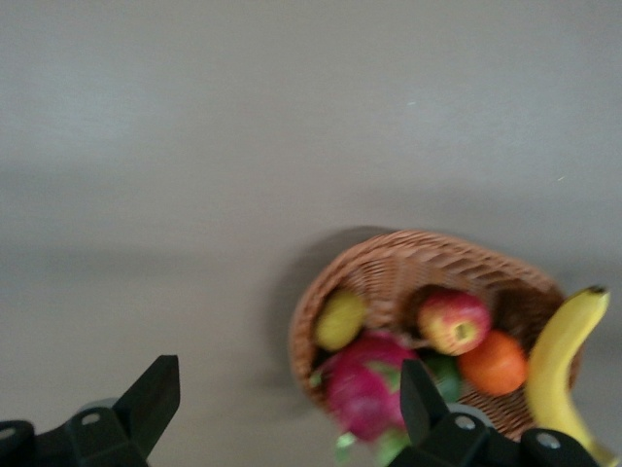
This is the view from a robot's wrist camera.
Q: Suppose a tracker confused the two and placed the apple near <454, 320> at the banana near <579, 313>'s location. In the image, is its error toward the right or left?
A: Right
Q: After rotating the image a quarter turn to the left, would the banana near <579, 313> sit below or above the apple near <454, 320>?
A: Above
Q: Does the orange fruit near <493, 367> lie within pixel columns 0 to width / 2?
A: No
Q: Does dragging the orange fruit near <493, 367> rightward take it away from the middle of the image?
A: Yes
